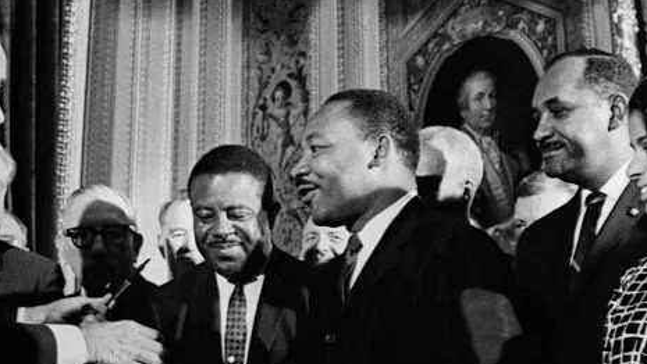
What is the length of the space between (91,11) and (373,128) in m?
4.91

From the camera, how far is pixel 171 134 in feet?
23.4

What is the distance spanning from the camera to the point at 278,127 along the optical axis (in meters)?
7.25

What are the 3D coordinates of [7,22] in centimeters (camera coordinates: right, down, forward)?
(-191, -96, 651)

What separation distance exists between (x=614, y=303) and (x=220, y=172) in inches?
51.7

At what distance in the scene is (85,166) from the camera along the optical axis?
274 inches

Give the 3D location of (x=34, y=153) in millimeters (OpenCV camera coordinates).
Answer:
(-1755, -173, 6532)

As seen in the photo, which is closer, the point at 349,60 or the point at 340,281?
the point at 340,281

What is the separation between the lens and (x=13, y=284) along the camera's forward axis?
3.43 meters

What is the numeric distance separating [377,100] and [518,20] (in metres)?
3.91

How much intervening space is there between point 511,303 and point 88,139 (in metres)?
5.11

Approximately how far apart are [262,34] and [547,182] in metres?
3.69

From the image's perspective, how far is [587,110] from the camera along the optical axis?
9.27ft

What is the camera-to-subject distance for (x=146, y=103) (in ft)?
23.3

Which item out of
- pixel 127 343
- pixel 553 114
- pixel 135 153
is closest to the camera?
pixel 127 343

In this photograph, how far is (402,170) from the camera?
271cm

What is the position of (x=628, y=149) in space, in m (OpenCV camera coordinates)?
(0.80, -0.09, 2.82)

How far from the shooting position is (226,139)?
7.37 meters

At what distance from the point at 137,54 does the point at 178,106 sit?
0.44 meters

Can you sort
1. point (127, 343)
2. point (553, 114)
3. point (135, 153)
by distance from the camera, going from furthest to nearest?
point (135, 153)
point (553, 114)
point (127, 343)

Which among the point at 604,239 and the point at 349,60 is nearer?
the point at 604,239

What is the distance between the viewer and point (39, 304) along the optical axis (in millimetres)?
3380

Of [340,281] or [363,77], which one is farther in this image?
[363,77]
